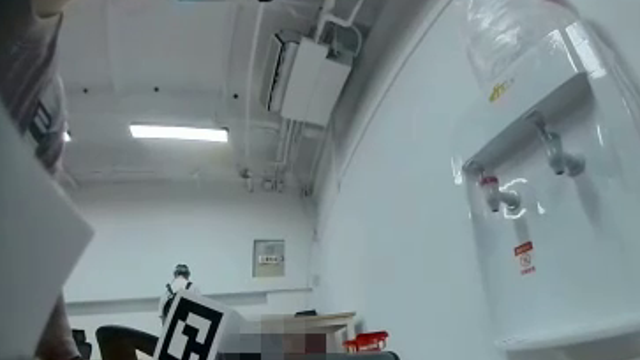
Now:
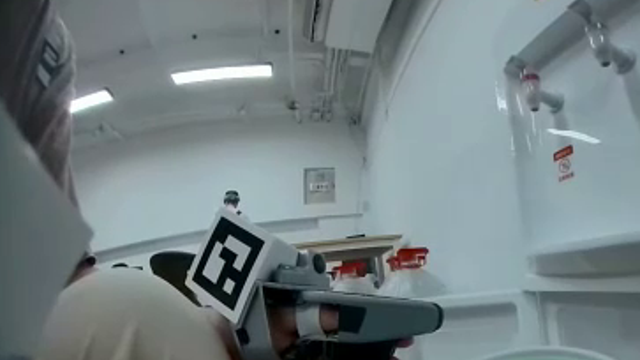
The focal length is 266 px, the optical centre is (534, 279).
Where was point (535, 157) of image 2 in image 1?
[496, 252]
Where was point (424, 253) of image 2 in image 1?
[383, 337]
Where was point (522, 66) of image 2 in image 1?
[481, 168]
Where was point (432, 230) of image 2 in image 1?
[390, 312]
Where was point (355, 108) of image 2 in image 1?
[307, 180]
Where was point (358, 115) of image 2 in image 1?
[310, 187]
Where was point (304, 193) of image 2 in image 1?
[253, 265]
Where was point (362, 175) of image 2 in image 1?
[312, 248]
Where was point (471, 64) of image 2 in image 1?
[424, 146]
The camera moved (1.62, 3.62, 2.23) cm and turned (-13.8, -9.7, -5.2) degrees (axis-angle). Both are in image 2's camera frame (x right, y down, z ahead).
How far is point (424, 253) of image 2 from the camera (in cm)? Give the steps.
Same point in image 1: (383, 337)
Lens distortion: too large to triangulate
Estimated depth ≈ 89.4 cm
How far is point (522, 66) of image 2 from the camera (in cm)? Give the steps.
Same point in image 1: (481, 168)
Lens distortion: too large to triangulate
Estimated depth ≈ 29.3 cm
